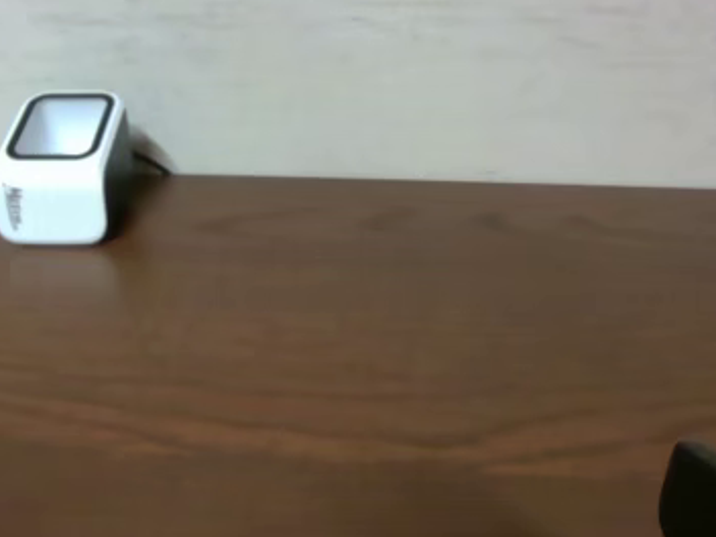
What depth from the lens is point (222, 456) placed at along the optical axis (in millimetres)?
313

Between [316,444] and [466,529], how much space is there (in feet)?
0.266

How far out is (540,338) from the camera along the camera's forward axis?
401mm

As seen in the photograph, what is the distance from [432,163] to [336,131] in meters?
0.091

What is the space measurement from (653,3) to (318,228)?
31.5cm

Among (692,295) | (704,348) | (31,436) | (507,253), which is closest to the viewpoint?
(31,436)

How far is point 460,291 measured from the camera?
1.456 feet

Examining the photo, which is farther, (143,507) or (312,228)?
(312,228)

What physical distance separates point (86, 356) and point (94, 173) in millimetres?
153

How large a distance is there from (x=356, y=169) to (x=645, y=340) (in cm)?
29.7

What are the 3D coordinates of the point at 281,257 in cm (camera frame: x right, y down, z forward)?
(-5.6, -0.8, 48.1)

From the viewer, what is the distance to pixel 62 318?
1.339ft

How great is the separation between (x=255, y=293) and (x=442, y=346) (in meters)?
0.129

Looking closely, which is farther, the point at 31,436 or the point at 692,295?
the point at 692,295

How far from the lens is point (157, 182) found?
591 millimetres

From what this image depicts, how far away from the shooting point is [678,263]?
0.482 m

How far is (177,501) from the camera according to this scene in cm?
29.0

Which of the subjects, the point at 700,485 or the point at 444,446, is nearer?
the point at 700,485

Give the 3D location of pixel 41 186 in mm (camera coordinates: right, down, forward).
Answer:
(-229, -60, 462)

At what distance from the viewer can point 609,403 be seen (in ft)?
1.156

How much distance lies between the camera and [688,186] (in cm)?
60.2

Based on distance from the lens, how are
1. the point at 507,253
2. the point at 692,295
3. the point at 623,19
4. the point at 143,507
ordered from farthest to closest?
the point at 623,19 > the point at 507,253 > the point at 692,295 > the point at 143,507

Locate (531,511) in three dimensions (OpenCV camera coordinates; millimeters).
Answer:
(75, 106, 291)
